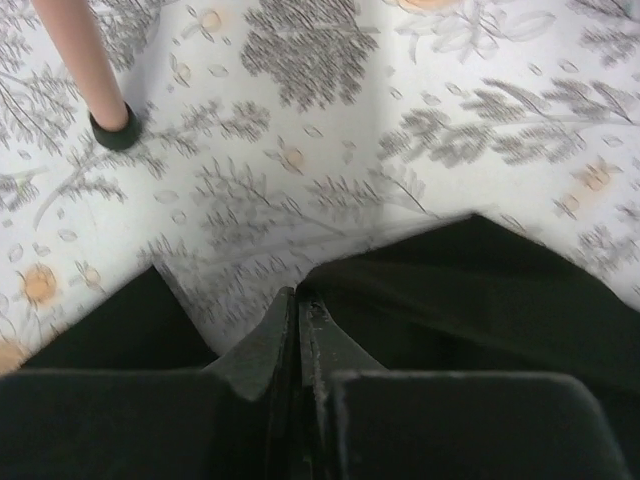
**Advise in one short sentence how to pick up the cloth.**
Pinch a raised fold or edge of the cloth gently and lift it slowly, without catching the surface beneath.

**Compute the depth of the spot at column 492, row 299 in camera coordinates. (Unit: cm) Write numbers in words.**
nineteen centimetres

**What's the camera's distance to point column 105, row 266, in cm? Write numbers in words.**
twenty-one centimetres

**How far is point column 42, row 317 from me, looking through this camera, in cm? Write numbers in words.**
twenty-one centimetres

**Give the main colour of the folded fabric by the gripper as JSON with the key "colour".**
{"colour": "black"}

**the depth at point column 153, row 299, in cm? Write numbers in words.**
twenty-one centimetres

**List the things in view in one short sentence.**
In view are dark fabric, a pale pink rod with a dark end, a surface with a leaf and flower pattern, and the dark gripper.

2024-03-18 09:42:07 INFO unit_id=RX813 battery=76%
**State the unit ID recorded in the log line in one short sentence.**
The unit ID in the log line is RX813.

